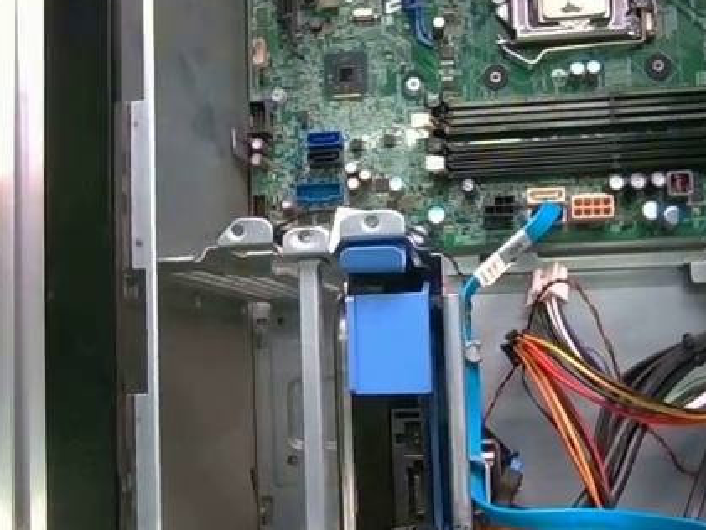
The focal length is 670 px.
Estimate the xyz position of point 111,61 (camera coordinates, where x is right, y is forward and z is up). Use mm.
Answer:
(-62, 179, 53)

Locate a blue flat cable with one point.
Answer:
[478, 401]

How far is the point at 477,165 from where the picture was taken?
311 mm

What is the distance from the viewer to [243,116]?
336 mm

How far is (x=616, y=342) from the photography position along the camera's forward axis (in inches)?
12.07

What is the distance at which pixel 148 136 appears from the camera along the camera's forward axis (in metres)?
0.179

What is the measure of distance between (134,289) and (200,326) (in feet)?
0.295

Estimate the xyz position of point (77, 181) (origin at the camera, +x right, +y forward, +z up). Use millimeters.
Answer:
(-70, 174, 21)

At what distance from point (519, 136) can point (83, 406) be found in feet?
0.749

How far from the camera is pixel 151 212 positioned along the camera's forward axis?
177 millimetres

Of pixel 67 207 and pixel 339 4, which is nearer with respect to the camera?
pixel 67 207

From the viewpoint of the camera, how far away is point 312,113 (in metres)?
0.334

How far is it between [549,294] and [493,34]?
0.129 m

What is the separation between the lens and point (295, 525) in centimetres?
31.9

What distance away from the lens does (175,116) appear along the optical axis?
25.9cm

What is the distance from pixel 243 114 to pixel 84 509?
219 millimetres

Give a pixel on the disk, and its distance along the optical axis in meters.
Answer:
(393, 341), 0.172 meters

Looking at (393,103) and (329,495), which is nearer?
(329,495)

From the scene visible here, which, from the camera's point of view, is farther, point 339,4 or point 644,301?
point 339,4
